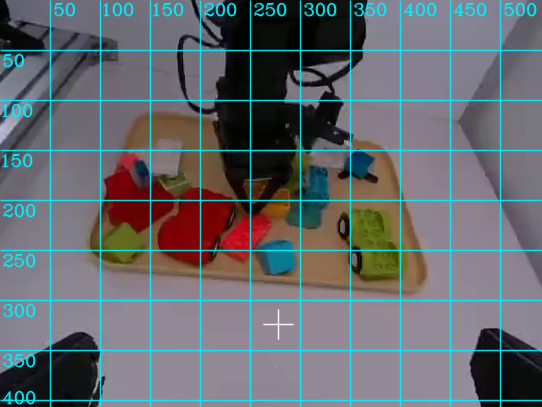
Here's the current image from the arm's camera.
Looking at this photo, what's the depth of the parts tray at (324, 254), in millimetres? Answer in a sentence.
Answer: I'd say 458 mm.
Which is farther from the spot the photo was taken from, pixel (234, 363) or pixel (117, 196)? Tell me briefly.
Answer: Pixel (117, 196), I'd say.
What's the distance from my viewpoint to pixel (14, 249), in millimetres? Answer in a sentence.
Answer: I'd say 401 mm.
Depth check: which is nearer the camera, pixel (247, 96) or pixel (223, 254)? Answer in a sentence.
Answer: Pixel (247, 96) is nearer the lens.
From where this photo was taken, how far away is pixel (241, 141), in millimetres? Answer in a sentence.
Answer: It's 372 mm away.
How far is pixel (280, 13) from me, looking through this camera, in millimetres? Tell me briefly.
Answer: Estimated at 291 mm.
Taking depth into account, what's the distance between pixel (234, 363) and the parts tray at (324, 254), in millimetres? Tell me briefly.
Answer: ~163 mm
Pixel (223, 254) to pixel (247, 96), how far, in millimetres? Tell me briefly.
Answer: Roughly 175 mm.
